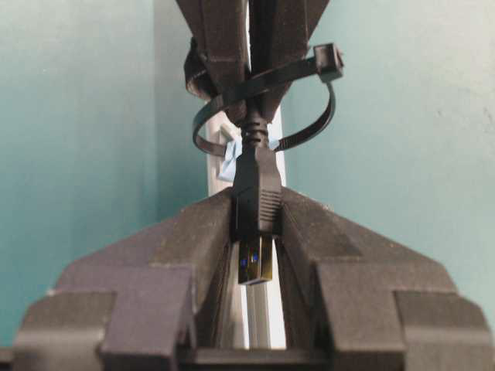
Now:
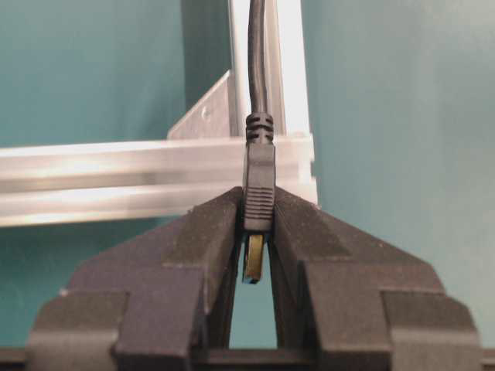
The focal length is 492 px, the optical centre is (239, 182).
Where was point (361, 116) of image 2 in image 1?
out of view
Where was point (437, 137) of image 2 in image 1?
out of view
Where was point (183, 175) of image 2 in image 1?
out of view
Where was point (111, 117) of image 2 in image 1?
out of view
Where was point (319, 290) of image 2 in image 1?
on the gripper
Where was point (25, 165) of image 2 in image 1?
out of view
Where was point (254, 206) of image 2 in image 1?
moved
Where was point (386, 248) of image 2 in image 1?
on the gripper
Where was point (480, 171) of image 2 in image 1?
out of view
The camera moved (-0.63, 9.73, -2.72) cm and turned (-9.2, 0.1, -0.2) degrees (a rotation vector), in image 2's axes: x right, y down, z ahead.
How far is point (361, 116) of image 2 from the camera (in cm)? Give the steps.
Same point in image 1: out of view, so can't triangulate
Depth by eye ≈ 23.3 cm
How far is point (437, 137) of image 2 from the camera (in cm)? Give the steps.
Same point in image 1: out of view, so can't triangulate
Depth by eye ≈ 23.5 cm
